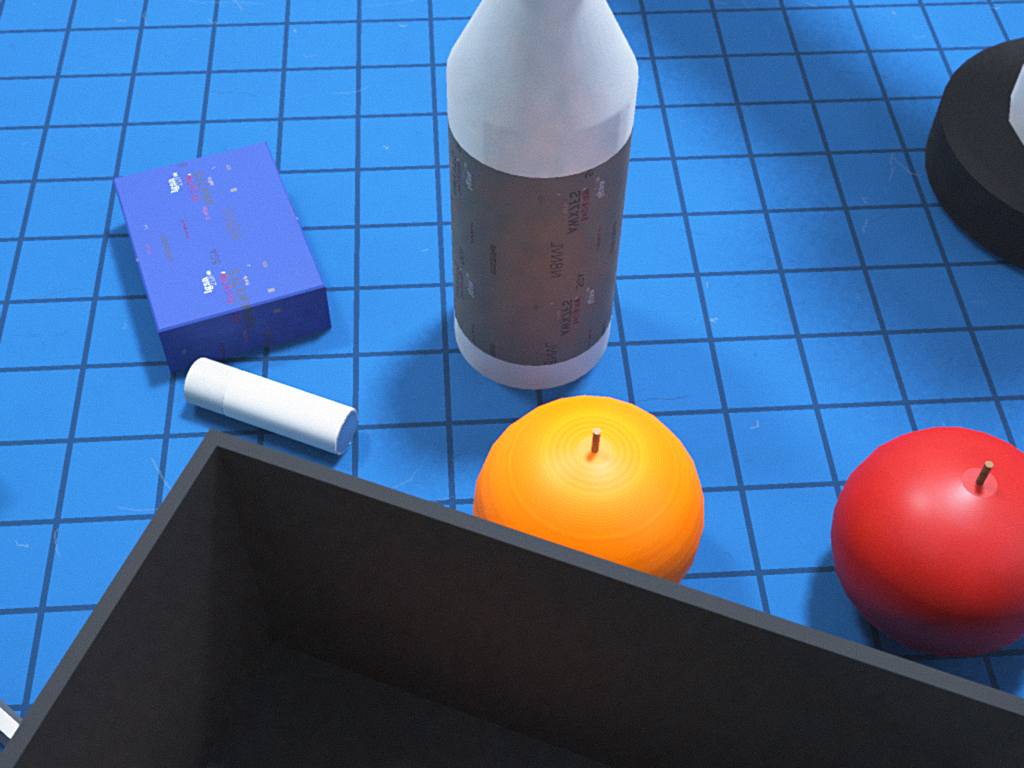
Is the battery located at (270, 405) in front of the spot at (630, 526), as seen from the camera? (yes/no)
no
distance from the battery located at (270, 405) to the box located at (222, 256) (centimeters)? No need to be exact. Spell it out.
seven centimetres
Next, the distance between the spot at (630, 526) and the spot at (284, 63). Measure in centimeters. No need to be exact. Spell it out.
thirty-four centimetres
What distance separates the box located at (222, 256) from the camera (centimeters)? No need to be exact. Spell it out.
fifty-two centimetres
For this photo, is the spot at (530, 407) or the spot at (321, 89) closer to the camera?
the spot at (530, 407)
What's the camera-distance offset of the spot at (284, 63) beyond the spot at (361, 590) (centimeters)? No need to be exact. Spell it out.
twenty-five centimetres
What is the distance between the spot at (459, 198) and the spot at (530, 407), measured point to point (centimeters)? No need to be exact. Spell it out.
ten centimetres
From the camera, how far is the spot at (871, 510) (centimeters)? No need to be exact. Spell it out.
forty-two centimetres
